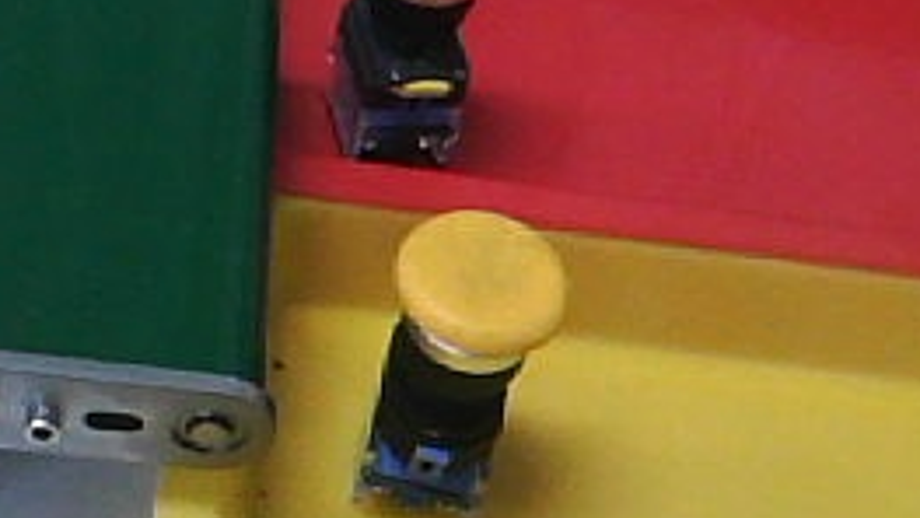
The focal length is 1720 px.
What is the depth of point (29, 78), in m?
0.386
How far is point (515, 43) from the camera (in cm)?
52.3
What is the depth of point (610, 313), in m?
0.450
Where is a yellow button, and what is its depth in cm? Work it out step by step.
Position in the image: (477, 271)
Endpoints: (397, 285), (564, 285)
Size in pixels = 564 - 397 = 167 px
Physical size ≈ 3.6 cm
Distance = focal length · physical size / size in pixels = 1720 · 3.6 / 167 = 37.1 cm
